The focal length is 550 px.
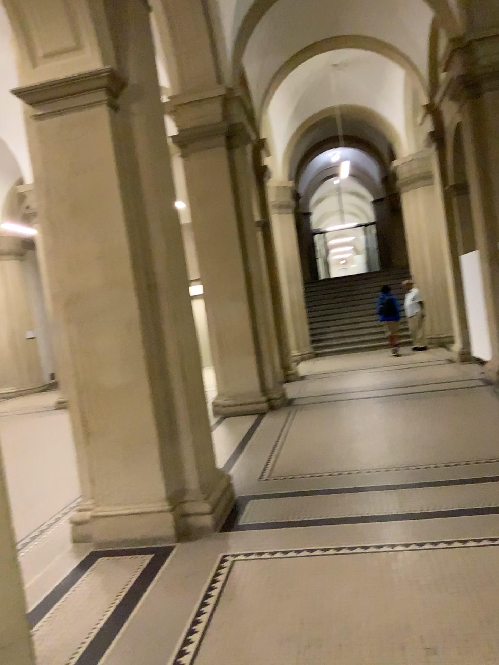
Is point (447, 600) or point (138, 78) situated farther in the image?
point (138, 78)

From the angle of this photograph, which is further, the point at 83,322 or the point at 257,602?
the point at 83,322

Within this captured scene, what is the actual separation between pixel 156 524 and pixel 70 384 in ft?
3.80

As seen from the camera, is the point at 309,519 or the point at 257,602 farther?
the point at 309,519

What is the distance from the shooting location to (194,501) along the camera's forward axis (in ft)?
13.0

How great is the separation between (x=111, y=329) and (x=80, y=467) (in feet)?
3.43

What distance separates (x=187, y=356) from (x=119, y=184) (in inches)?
51.6

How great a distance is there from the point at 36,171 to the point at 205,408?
2.14 metres

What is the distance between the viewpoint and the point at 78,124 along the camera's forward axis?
12.3ft

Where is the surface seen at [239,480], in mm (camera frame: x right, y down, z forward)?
(-101, 1328, 4887)

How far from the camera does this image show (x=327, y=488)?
4.45 meters

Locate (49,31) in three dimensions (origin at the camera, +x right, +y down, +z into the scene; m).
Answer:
(-1.34, -2.00, 3.68)

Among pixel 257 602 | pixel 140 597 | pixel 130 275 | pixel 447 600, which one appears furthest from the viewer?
pixel 130 275

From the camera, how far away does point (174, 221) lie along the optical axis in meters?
4.09

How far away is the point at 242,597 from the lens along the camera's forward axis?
2895 millimetres

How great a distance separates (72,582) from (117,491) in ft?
2.17

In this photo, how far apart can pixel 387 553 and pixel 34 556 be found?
7.78ft

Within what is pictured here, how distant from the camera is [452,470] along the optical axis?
439 cm

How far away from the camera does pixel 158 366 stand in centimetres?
394

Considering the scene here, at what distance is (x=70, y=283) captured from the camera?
12.7 feet

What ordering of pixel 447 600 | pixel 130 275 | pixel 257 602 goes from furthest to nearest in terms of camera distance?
pixel 130 275, pixel 257 602, pixel 447 600

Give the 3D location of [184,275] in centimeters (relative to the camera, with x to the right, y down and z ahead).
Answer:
(-51, -42, 424)

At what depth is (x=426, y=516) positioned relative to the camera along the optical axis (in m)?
3.61
